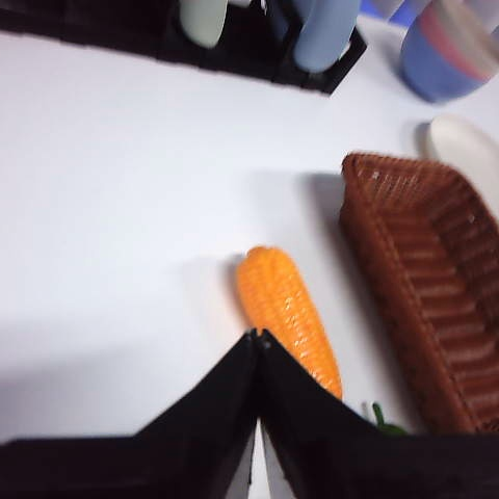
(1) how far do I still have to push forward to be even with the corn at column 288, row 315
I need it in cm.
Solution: 18.4 cm.
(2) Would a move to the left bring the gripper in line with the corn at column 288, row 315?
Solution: Nope.
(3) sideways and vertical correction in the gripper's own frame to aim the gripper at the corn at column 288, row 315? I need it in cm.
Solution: 2.0 cm to the right and 8.5 cm down.
